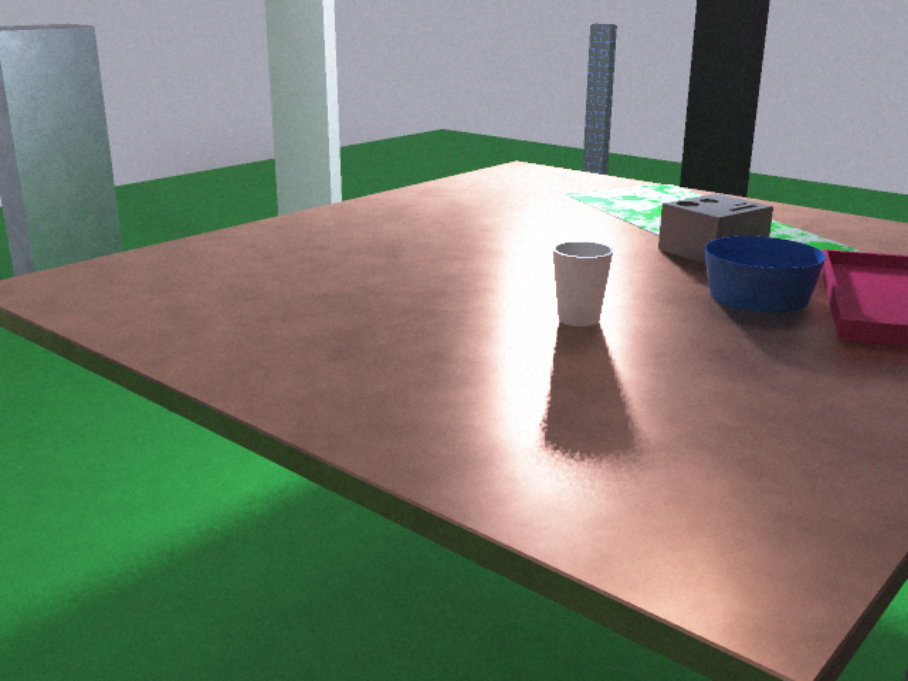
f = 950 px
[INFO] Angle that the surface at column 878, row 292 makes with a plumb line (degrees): 90
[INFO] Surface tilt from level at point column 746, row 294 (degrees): 77
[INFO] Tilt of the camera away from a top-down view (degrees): 69
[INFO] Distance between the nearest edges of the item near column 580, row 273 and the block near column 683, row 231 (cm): 26.8
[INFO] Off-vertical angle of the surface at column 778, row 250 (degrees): 10
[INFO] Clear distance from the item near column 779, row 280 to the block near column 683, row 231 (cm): 5.8
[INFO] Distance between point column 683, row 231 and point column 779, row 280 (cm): 25.3
